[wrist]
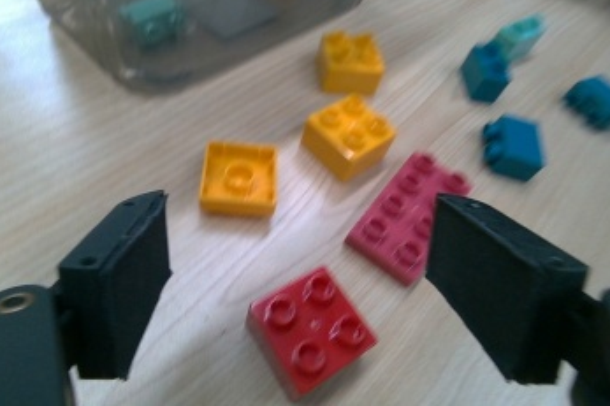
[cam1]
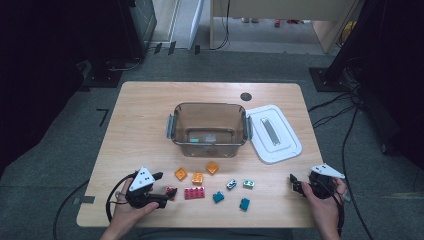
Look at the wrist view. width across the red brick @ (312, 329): 3.1cm
